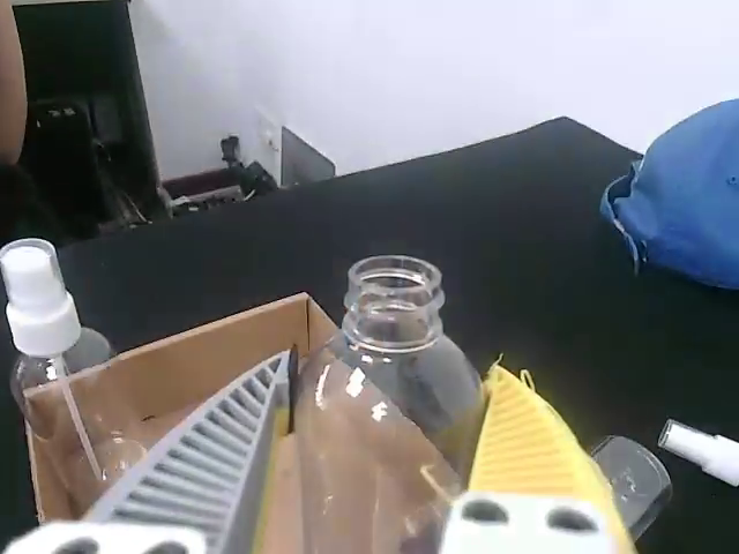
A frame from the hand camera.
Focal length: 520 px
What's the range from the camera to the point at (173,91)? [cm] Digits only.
145.8
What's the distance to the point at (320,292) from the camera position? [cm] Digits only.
41.4
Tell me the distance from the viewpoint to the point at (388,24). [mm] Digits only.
890
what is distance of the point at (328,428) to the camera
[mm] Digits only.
109
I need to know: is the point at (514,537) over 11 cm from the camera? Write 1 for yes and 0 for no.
0
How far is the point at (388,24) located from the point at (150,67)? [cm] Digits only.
80.7
